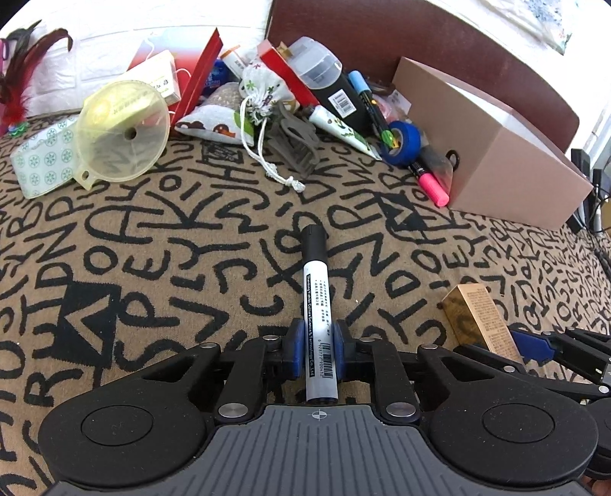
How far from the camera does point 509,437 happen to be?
0.137 ft

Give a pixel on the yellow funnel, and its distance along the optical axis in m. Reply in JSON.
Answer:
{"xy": [122, 129], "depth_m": 0.207}

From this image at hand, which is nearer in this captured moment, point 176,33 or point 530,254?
point 176,33

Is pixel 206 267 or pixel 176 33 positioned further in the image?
pixel 176 33

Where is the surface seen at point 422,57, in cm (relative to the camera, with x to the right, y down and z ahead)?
(18.4, -34.8, 37.7)

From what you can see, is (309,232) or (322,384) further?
(309,232)

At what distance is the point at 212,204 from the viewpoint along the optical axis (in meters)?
0.213

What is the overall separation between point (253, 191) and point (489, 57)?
0.534 m

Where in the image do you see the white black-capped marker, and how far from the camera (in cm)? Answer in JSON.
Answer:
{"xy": [316, 301], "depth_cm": 15.4}

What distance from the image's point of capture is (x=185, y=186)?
0.218 m

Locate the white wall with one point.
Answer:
(96, 49)

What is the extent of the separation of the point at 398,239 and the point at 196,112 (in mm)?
238

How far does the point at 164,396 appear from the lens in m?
0.059

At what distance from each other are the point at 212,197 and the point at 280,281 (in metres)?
0.096

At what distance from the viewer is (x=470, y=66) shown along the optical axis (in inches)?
15.38

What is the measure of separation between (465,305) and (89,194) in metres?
0.314

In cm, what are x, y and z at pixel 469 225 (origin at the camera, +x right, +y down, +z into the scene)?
(17.2, -3.7, 28.6)

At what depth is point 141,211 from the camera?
0.189 metres

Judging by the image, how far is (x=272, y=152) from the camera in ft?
0.928

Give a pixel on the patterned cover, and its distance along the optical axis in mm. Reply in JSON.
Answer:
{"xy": [152, 248], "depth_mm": 172}

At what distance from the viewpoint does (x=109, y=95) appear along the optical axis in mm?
167
